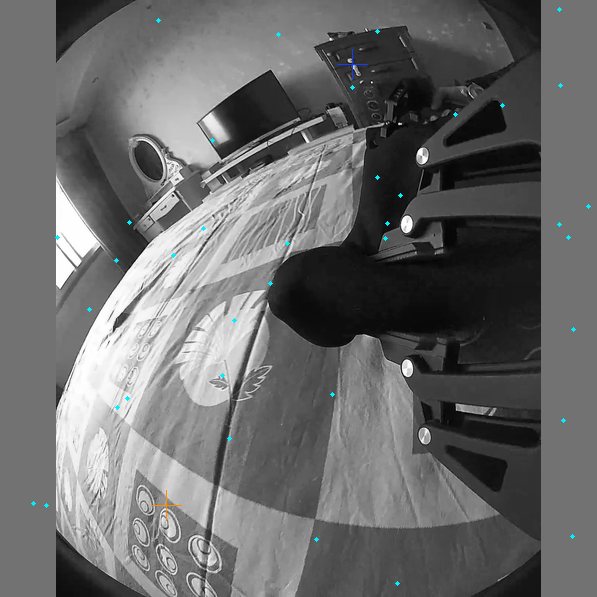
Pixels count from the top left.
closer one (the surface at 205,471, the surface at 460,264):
the surface at 460,264
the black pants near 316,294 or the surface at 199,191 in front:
the black pants near 316,294
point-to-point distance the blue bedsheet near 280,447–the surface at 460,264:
13.6 cm
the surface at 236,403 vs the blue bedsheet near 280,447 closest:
the blue bedsheet near 280,447
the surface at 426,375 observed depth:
6.5 cm
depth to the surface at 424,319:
8.8 cm
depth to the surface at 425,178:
7.1 cm
